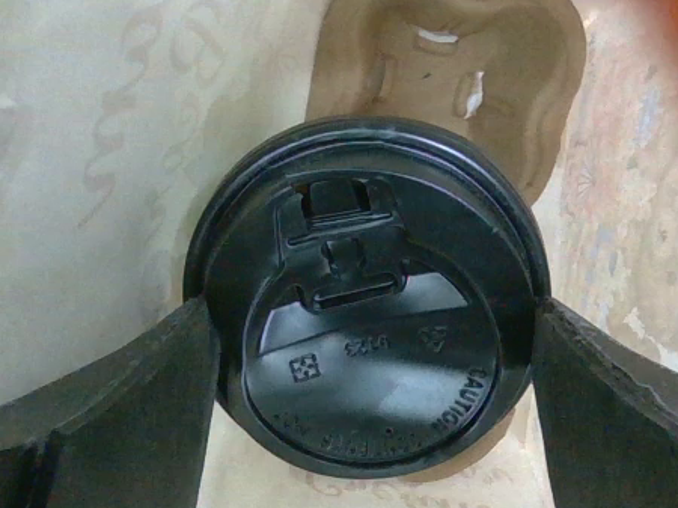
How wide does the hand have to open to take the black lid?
7.2 centimeters
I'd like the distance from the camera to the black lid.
13.7 centimeters
